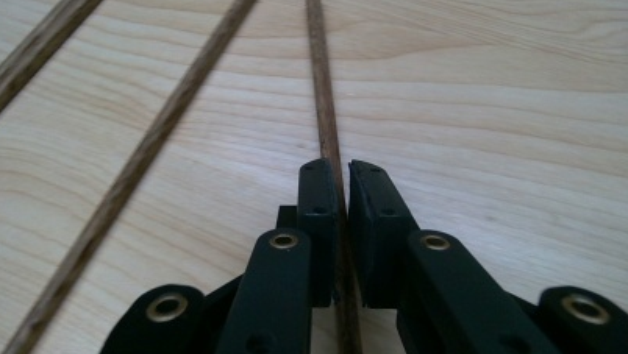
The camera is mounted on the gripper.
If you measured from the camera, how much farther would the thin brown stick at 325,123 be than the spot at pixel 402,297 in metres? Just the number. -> 0.056
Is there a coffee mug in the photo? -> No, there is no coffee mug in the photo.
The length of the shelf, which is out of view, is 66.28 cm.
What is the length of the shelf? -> The shelf is 66.28 cm long.
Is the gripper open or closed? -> The gripper is nearly closed, with only a narrow gap between its fingers.
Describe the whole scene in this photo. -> A black robot gripper with brass-coloured pivots reaches over a pale surface with a wood grain pattern. Three long, thin brown sticks lie on the surface, and one of them runs between the gripper's fingers.
